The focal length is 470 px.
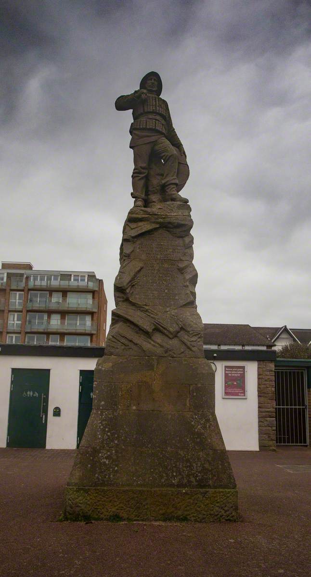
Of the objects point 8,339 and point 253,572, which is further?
point 8,339

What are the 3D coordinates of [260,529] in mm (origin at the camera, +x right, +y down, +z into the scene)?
(1067, 2444, 4719)

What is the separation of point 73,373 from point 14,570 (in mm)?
10366

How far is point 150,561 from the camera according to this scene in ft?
12.7

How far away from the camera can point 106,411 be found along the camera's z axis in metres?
5.42

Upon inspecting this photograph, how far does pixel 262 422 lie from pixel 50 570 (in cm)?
1125

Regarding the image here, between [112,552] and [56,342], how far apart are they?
160 feet

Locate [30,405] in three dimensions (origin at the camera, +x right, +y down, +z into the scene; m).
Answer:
(-3.67, 3.43, 13.62)

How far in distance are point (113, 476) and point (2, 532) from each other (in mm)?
1227

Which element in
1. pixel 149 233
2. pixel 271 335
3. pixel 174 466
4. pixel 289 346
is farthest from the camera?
pixel 271 335

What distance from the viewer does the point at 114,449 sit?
207 inches

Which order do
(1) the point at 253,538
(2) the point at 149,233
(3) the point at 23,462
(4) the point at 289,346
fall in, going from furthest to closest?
(4) the point at 289,346 > (3) the point at 23,462 > (2) the point at 149,233 > (1) the point at 253,538

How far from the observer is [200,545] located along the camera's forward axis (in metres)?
4.23

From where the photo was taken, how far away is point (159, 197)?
23.5 feet

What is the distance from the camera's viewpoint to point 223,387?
46.5ft

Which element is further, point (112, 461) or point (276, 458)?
point (276, 458)

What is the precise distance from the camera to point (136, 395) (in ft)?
18.1

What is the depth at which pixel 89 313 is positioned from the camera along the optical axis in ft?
172

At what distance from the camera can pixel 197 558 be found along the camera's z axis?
3.93 m

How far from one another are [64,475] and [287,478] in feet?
13.4

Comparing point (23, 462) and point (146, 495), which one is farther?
point (23, 462)

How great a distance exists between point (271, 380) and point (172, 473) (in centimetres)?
970

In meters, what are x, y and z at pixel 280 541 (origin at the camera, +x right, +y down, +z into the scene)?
(1.18, 2.38, 4.38)
